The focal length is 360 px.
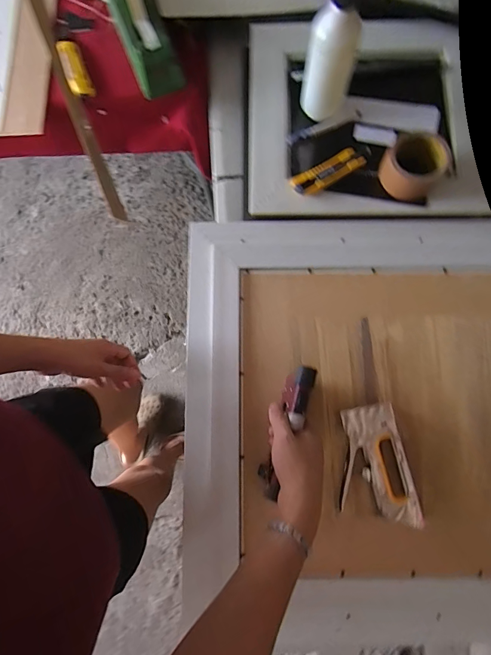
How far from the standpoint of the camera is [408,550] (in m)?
0.523

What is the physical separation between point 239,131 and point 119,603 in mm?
1442

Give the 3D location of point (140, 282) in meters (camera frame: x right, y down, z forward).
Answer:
(-0.397, -0.169, 1.374)

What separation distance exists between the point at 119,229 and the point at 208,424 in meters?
1.081

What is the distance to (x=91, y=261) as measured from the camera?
1393 millimetres

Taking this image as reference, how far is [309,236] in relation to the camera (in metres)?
0.605

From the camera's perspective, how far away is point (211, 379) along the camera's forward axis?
57.1 centimetres

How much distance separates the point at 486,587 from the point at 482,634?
60 millimetres

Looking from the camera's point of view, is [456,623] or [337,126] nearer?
[456,623]

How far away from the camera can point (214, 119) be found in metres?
0.691

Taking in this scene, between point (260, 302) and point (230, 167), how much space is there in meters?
0.271

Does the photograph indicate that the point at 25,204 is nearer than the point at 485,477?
No

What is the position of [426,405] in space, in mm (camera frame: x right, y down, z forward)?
(285, 123, 571)

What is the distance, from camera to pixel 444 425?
0.564m

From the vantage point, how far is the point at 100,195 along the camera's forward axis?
144.3cm

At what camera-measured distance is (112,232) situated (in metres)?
1.398

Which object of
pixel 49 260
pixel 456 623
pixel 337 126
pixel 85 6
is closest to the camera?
pixel 456 623

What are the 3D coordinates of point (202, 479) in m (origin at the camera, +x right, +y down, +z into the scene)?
(-0.064, 0.226, 0.540)

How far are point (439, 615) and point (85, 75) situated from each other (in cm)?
104.8

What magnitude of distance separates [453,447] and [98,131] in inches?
33.94

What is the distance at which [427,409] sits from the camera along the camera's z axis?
57.0cm

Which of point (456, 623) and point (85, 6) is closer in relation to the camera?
point (456, 623)

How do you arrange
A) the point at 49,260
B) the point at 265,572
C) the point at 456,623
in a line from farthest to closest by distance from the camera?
the point at 49,260 > the point at 456,623 > the point at 265,572
